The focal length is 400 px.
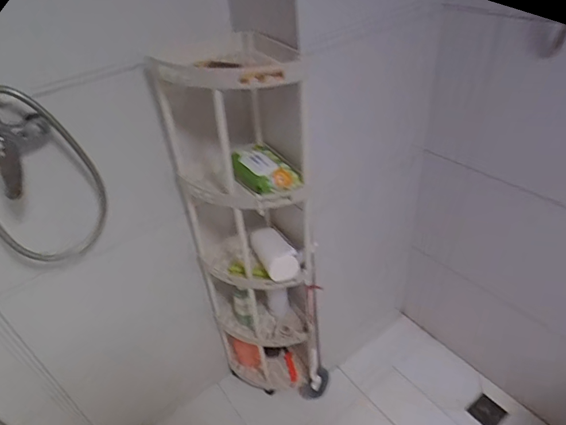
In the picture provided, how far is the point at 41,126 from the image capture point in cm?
76.9

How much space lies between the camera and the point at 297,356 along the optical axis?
60.30 inches

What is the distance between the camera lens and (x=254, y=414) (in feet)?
4.794

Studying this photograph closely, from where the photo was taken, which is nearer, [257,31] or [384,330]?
[257,31]

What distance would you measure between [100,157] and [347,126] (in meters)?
0.662

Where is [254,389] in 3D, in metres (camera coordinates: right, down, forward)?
(-0.107, 0.667, 1.525)

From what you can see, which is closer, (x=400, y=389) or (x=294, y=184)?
(x=294, y=184)

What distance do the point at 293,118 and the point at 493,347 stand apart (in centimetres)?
114.8

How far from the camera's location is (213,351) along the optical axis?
1529 mm

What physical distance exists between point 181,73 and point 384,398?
4.284 feet

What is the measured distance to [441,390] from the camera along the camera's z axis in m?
1.472

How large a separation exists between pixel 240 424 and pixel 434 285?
2.859ft

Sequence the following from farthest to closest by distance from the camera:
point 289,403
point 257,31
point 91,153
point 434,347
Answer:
point 434,347
point 289,403
point 91,153
point 257,31

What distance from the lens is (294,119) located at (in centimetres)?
93.4

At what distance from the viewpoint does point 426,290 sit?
153.8 cm

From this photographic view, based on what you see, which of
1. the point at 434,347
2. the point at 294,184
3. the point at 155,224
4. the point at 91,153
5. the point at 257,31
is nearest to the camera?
the point at 257,31

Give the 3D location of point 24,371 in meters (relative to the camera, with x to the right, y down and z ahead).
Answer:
(-0.678, 0.419, 1.061)

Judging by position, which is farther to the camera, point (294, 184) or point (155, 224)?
point (155, 224)

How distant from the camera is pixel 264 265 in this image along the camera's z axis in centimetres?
111.4

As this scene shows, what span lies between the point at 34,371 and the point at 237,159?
0.787m

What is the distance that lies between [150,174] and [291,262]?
0.479m

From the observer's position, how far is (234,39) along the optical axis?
0.850m

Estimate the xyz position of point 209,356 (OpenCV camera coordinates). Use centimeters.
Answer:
(-28.0, 54.6, 153.3)
